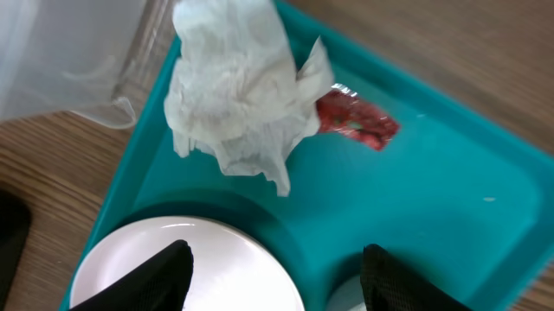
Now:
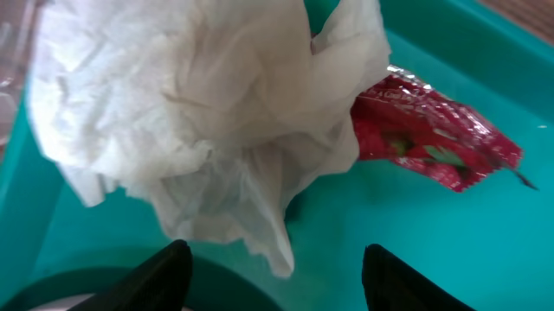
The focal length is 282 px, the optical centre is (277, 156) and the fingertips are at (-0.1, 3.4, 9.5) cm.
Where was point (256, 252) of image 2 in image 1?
[270, 179]
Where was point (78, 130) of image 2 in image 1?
[187, 115]
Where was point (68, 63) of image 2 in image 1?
[185, 84]
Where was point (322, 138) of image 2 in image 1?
[302, 118]
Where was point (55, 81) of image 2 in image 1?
[180, 92]
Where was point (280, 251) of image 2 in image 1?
[282, 181]
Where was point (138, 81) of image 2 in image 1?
[215, 92]
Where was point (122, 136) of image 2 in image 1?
[204, 119]
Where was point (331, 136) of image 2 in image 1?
[306, 117]
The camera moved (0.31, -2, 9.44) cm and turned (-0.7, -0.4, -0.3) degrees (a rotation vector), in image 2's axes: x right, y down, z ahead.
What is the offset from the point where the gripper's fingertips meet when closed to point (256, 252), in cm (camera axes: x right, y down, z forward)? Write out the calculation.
Same point in image 1: (270, 179)
Lens distortion: small
Corrected for the turn = (270, 179) rotated by (0.7, 0.4, 0.3) degrees = (272, 176)
Parallax in y = 176 − 252 = -76 px
Pixels from centre = 176 − 156 = 20 px
Depth = (focal length × move down − pixels from centre × move ahead) / parallax = (282 × (-2) − 20 × 9.44) / (-76) = (-564 − 188.8) / (-76) = -752.8 / (-76) = 9.9 cm
Right of the camera = (x − centre x) × depth / focal length = (256 − 277) × 9.9 / 282 = -0.7 cm
Down from the camera = (y − centre y) × depth / focal length = (252 − 156) × 9.9 / 282 = 3.4 cm
Offset = (right, down, depth) − fingertips = (-0.7, 3.4, 9.9) − (-0.1, 3.4, 9.5) = (-0.6, 0.0, 0.4) cm
Between the fingers? yes
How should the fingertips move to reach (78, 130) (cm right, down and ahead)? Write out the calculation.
Same point in image 1: (187, 115)
Lens distortion: small
Corrected for the turn = (187, 115) rotated by (0.7, 0.4, 0.3) degrees = (189, 111)
Parallax in x = 189 − 78 = 111 px
Pixels from centre = 189 − 277 = -88 px
Depth = (focal length × move right − pixels from centre × move ahead) / parallax = (282 × 0.31 − (-88) × 9.44) / 111 = (87.42 − (-830.72)) / 111 = 918.14 / 111 = 8.3 cm
Right of the camera = (x − centre x) × depth / focal length = (78 − 277) × 8.3 / 282 = -5.9 cm
Down from the camera = (y − centre y) × depth / focal length = (130 − 156) × 8.3 / 282 = -0.8 cm
Offset = (right, down, depth) − fingertips = (-5.9, -0.8, 8.3) − (-0.1, 3.4, 9.5) = (-5.8, -4.2, -1.2) cm
Between the fingers? no
